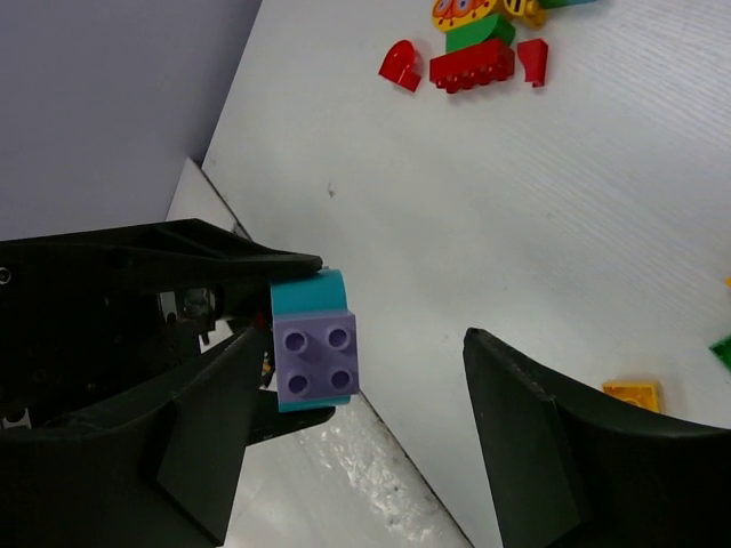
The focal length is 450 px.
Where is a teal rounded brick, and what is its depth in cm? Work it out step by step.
Position in the image: (318, 293)
Edges: (270, 295), (345, 289)
Apparent size = √((345 - 270)² + (295 - 289)²) = 75 px
Real size ≈ 3.2 cm
Distance = focal length × real size / apparent size = 450 × 3.2 / 75 = 19.2 cm
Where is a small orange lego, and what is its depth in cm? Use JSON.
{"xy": [643, 394], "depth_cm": 28.8}
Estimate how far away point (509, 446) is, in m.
0.101
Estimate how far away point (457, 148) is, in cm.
40.4
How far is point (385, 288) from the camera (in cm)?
46.2
